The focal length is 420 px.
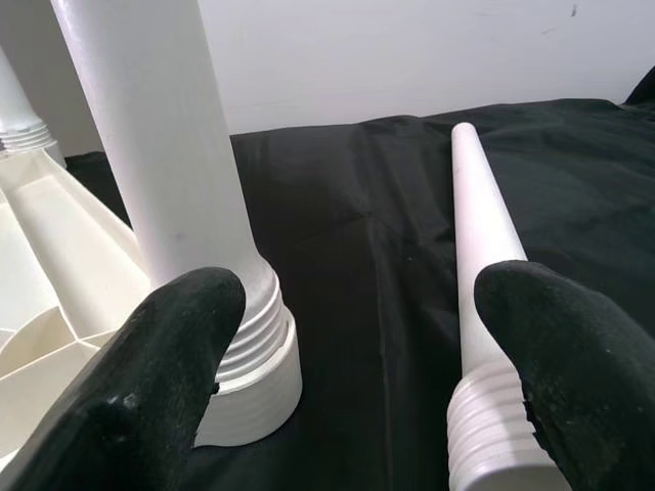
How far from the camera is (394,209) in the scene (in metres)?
0.315

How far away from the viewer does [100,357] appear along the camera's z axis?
0.065 meters

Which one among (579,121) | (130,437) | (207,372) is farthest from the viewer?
(579,121)

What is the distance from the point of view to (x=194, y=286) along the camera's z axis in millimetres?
84

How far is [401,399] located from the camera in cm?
16.3

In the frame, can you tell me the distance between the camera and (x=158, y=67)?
0.110 meters

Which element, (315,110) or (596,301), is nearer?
(596,301)

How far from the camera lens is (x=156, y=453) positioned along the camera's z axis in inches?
2.42

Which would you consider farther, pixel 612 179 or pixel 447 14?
pixel 447 14

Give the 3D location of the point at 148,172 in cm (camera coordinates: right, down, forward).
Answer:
(-5.1, -2.0, 11.8)

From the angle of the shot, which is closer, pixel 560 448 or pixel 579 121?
pixel 560 448

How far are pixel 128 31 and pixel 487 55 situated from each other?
0.479 meters

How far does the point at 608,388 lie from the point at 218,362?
0.230 ft

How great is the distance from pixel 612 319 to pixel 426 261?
0.182 m

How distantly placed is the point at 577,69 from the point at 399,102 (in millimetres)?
211

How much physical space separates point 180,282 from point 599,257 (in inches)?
9.74

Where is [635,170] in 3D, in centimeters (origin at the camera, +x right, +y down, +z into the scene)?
(25.4, -5.8, 33.8)

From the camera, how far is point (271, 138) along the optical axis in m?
0.504

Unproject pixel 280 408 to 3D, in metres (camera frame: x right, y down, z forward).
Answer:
(-0.017, 0.063, 0.156)

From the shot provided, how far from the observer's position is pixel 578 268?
0.781 feet

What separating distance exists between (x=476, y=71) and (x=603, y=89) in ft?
0.506

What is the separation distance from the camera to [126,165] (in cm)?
11.9

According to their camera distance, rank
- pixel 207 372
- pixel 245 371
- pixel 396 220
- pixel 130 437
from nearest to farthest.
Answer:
pixel 130 437 < pixel 207 372 < pixel 245 371 < pixel 396 220
